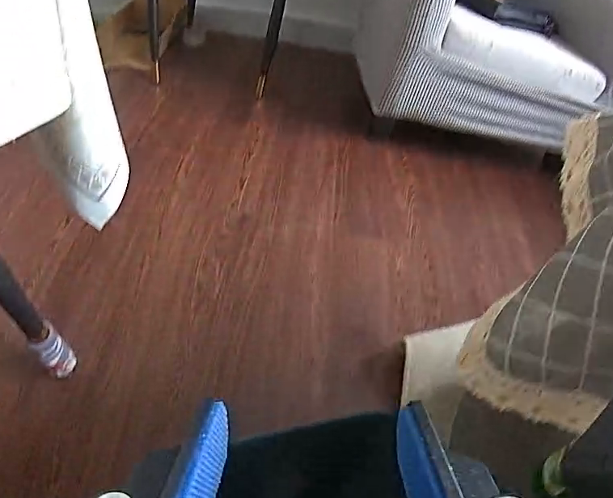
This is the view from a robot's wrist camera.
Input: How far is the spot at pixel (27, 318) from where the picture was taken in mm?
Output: 533 mm
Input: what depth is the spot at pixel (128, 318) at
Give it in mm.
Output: 729 mm
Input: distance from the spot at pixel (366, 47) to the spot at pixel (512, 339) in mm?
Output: 1024 mm
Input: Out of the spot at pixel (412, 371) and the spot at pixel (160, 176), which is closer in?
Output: the spot at pixel (412, 371)
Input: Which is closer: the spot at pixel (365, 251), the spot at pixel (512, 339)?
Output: the spot at pixel (512, 339)
